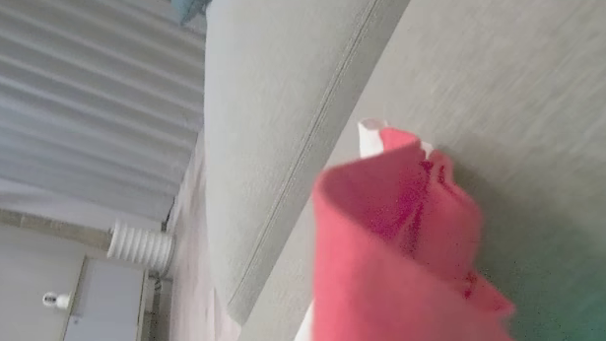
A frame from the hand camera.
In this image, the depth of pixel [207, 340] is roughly 2.04 meters.
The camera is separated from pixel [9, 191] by 3.84 meters.
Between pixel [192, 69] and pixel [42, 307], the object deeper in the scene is pixel [192, 69].
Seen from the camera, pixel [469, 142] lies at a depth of 0.15 meters.
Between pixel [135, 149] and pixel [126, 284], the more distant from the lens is pixel [135, 149].
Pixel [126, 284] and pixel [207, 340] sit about 1.23 meters from each other.
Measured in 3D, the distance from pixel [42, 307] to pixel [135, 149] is 1.34 meters.
